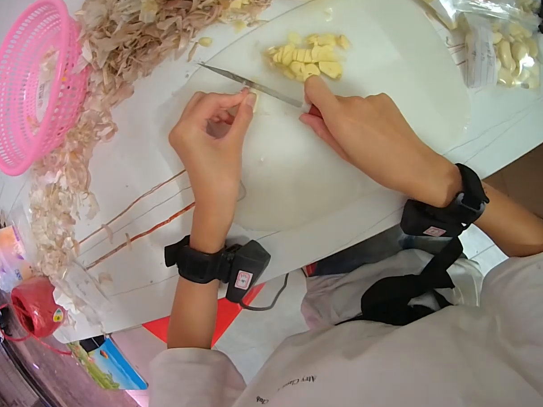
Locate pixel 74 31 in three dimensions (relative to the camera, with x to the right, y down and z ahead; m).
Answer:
(-0.244, -0.213, 0.222)

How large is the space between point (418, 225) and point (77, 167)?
439 mm

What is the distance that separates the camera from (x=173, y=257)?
25.9cm

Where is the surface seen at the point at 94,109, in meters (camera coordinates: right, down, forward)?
(-0.235, -0.125, 0.294)

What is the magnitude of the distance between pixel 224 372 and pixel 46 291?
35.9cm

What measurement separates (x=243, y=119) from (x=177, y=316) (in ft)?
0.776

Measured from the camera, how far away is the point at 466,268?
0.380m

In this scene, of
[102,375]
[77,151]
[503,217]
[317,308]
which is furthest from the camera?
[102,375]

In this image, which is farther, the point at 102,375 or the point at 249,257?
the point at 102,375

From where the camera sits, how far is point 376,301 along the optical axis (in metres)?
0.325

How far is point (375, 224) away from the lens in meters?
0.283

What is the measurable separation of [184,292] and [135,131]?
201 mm

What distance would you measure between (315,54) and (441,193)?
0.576 feet

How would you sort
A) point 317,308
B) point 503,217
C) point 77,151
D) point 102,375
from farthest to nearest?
point 102,375 → point 317,308 → point 77,151 → point 503,217

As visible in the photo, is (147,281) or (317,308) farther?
(317,308)

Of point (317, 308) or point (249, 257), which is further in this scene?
point (317, 308)

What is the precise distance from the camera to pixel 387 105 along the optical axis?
209mm

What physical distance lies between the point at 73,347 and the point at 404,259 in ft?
4.216

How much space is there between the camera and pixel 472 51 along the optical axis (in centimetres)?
20.7

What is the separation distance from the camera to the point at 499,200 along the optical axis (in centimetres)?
20.4

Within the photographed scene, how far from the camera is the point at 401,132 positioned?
20.2cm

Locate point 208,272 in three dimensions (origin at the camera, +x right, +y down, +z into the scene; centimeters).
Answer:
(-6.3, 6.9, 26.7)

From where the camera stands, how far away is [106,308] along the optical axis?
14.01 inches
